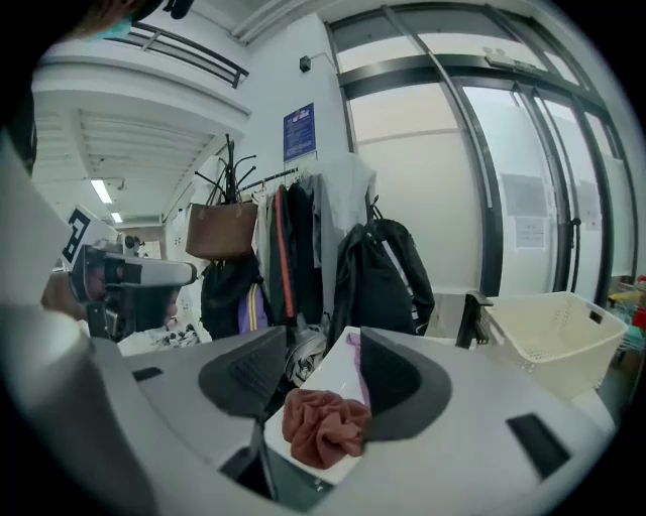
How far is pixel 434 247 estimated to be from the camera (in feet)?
3.084

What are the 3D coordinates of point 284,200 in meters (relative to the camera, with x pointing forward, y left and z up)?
(0.680, 0.178, 0.261)

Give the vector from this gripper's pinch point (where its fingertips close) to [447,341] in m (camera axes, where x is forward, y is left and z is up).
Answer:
(0.210, -0.355, -0.185)

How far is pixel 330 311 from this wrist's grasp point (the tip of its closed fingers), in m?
0.532

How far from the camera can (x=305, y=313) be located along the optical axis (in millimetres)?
692

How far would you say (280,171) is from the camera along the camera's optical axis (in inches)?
42.03

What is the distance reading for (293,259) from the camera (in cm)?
68.5

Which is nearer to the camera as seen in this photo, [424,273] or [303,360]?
[424,273]

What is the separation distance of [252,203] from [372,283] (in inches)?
27.61

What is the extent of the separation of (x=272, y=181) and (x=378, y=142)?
2.957 feet

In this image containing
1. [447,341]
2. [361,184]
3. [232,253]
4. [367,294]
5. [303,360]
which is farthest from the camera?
[303,360]

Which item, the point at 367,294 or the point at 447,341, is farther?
the point at 367,294

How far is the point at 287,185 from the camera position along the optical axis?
861 mm

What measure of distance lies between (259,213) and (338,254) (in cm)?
45.3

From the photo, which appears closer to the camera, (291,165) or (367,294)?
(367,294)

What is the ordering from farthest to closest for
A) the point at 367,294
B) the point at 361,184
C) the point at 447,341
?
the point at 361,184 → the point at 367,294 → the point at 447,341

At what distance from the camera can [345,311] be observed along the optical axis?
66.8 centimetres

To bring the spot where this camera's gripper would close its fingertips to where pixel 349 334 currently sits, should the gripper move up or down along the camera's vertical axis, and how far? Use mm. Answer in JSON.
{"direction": "down", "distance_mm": 180}

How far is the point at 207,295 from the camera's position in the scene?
57.0 centimetres

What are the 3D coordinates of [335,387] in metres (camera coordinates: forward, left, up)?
(0.274, -0.030, -0.294)

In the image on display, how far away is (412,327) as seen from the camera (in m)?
0.499

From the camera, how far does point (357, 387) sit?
0.287m

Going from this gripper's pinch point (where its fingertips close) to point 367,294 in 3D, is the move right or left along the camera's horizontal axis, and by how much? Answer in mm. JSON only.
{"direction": "right", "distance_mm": 178}

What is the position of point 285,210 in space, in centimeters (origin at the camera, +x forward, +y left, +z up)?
(67.8, 17.0, 21.0)

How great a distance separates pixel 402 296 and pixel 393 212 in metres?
0.775

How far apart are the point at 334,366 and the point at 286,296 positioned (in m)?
0.410

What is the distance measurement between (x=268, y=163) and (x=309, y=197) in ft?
2.488
